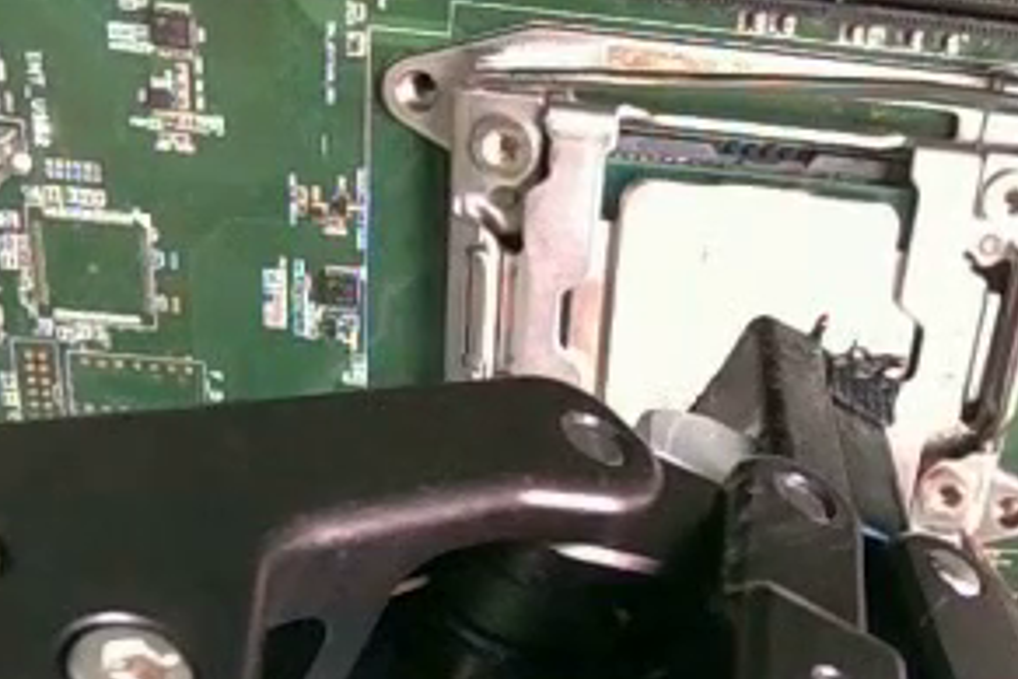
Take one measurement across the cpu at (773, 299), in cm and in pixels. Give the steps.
Real size ≈ 4.0 cm
Endpoints: (610, 299), (893, 299)
Size in the image = 893 − 610 = 283 px
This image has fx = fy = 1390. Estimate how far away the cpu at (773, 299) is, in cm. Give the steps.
Distance = focal length × real size / size in the image = 1390 × 4.0 / 283 = 19.6 cm
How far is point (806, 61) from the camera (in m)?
0.18
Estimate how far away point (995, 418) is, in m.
0.21
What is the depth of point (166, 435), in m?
0.09
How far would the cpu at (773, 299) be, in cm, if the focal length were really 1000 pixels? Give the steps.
Distance = focal length × real size / size in the image = 1000 × 4.0 / 283 = 14.1 cm
